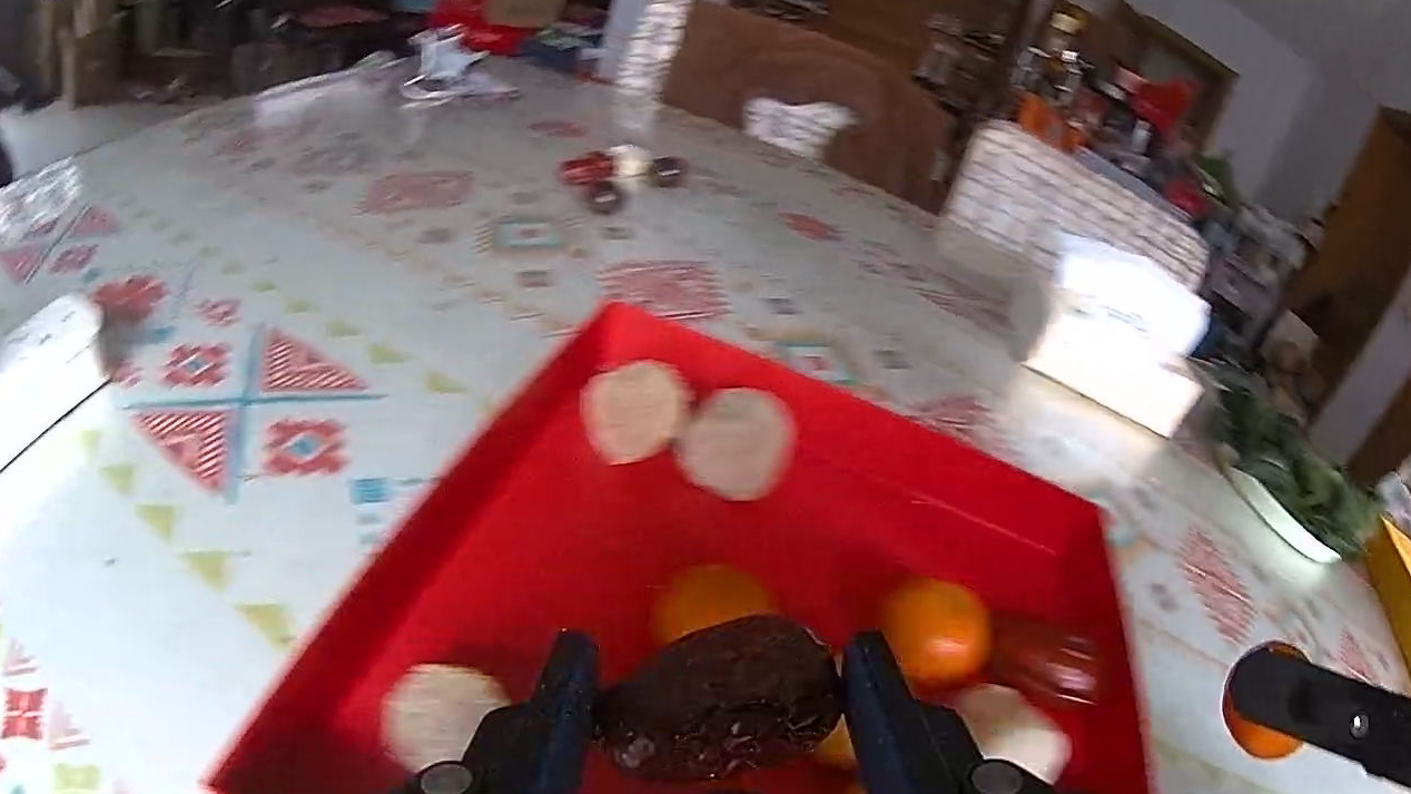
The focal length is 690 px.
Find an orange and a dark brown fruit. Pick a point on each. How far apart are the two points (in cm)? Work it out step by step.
Orange: at (702, 595), depth: about 18.4 cm
Dark brown fruit: at (739, 695), depth: about 10.7 cm
Offset across the image: about 0.8 cm
Depth offset = 18.4 - 10.7 = 7.7 cm
Distance = sqrt(offset across the image^2 + depth offset^2) = sqrt(0.8^2 + 7.7^2) = 7.7 cm
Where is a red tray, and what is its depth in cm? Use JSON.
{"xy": [535, 540], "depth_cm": 21.2}
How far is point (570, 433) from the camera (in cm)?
25.4
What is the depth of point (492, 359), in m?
0.279
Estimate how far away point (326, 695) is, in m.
0.142
